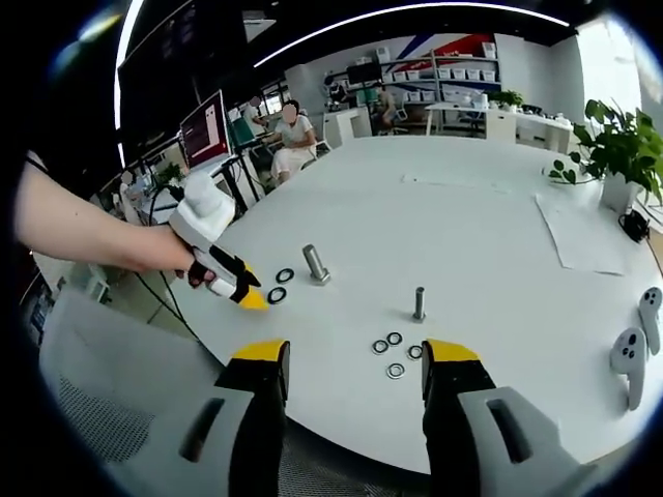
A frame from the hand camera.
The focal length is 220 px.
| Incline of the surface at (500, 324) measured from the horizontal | 0° |
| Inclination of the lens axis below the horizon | 37° |
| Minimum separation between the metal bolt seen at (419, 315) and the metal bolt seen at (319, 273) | 144 millimetres |
